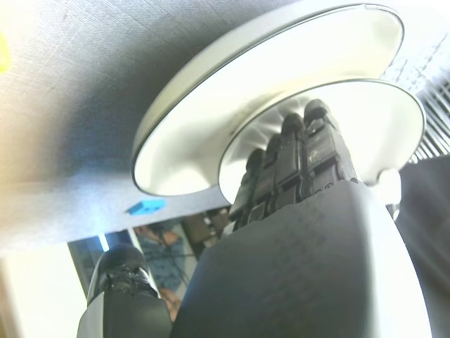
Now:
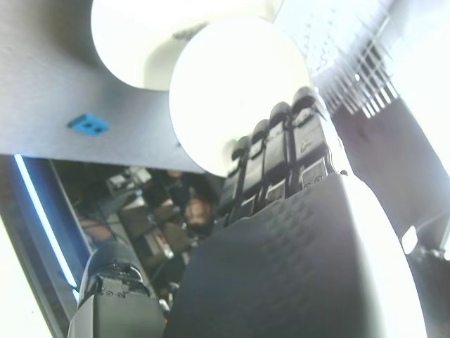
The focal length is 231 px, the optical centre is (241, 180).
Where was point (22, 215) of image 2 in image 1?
[93, 261]
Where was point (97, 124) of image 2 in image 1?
[154, 206]
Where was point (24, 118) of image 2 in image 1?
[82, 220]
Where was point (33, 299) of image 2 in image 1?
out of view
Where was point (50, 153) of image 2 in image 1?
[113, 229]
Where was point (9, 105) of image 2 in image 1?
[65, 217]
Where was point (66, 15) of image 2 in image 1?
[108, 151]
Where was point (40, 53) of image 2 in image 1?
[87, 181]
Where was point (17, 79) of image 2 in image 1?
[68, 202]
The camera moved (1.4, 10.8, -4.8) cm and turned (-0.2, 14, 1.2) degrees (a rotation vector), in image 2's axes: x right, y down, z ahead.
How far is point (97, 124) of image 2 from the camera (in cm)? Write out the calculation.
Same point in image 1: (154, 206)
Lens distortion: small
Corrected for the turn = (154, 206) rotated by (0.2, -14, -1.2) degrees = (82, 211)
Shift in y = 211 - 124 = 87 px
Pixels from centre = 211 - 180 = 31 px
Depth = (focal length * move down - pixels from centre * move ahead) / shift = (231 * 10.8 - 31 * (-4.8)) / 87 = (2494.8 - (-148.8)) / 87 = 2643.6 / 87 = 30.4 cm
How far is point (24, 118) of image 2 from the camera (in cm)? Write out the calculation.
Same point in image 1: (82, 220)
Lens distortion: small
Corrected for the turn = (82, 220) rotated by (0.2, -14, -1.2) degrees = (-19, 234)
Shift in y = 234 - 118 = 116 px
Pixels from centre = 234 - 180 = 54 px
Depth = (focal length * move down - pixels from centre * move ahead) / shift = (231 * 10.8 - 54 * (-4.8)) / 116 = (2494.8 - (-259.2)) / 116 = 2754 / 116 = 23.7 cm
